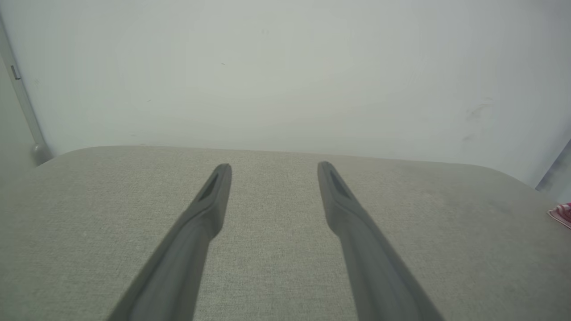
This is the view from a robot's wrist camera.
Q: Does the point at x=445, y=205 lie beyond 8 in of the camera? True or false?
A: true
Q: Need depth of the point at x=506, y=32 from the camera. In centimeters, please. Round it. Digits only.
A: 62
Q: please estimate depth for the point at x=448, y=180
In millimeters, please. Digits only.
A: 458
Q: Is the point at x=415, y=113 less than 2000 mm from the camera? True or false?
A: true
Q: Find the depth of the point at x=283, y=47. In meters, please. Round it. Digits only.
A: 0.58
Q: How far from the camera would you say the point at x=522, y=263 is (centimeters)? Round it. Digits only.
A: 27
